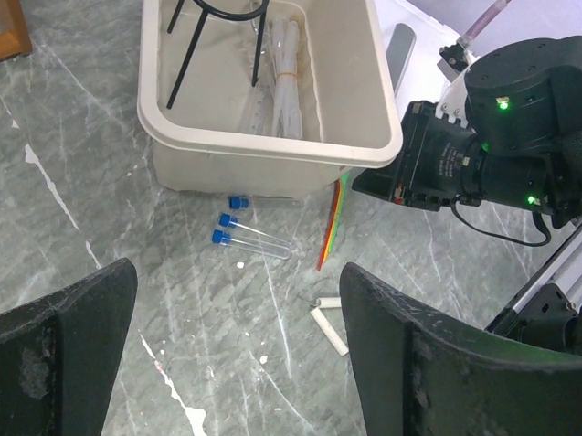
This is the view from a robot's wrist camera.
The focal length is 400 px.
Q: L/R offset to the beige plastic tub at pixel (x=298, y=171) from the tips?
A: Right by 44mm.
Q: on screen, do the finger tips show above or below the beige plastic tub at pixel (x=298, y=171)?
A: Below.
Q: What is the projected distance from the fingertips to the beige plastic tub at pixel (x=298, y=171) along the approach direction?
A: 173mm.
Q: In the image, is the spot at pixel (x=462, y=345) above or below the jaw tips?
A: Below.
